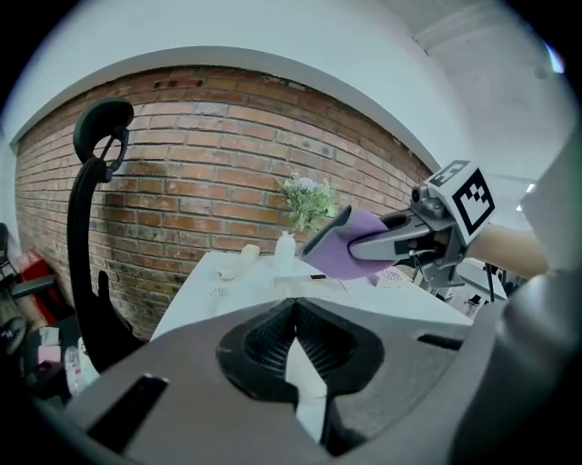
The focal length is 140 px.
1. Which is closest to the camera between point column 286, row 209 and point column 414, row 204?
Should be point column 414, row 204.
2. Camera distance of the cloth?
The camera is 0.186 m from the cloth.
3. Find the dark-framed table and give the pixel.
I don't see the dark-framed table anywhere in the frame.
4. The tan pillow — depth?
I'd need a view that shows the tan pillow, and this one doesn't.
